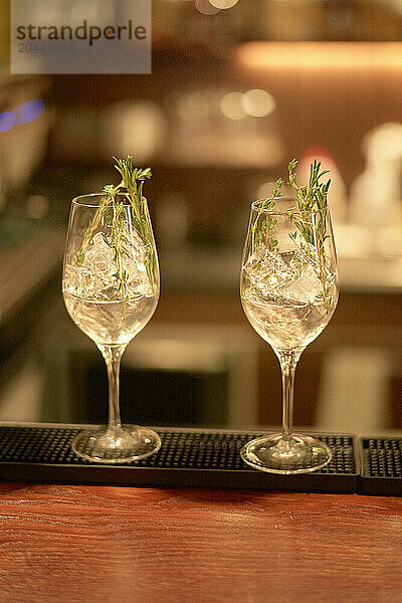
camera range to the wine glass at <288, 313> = 1.061 metres.
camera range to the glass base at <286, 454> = 1.116 metres.
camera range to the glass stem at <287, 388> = 1.112 metres.
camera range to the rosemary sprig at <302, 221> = 1.054 metres.
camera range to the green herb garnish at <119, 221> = 1.084 metres.
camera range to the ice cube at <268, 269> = 1.065 metres.
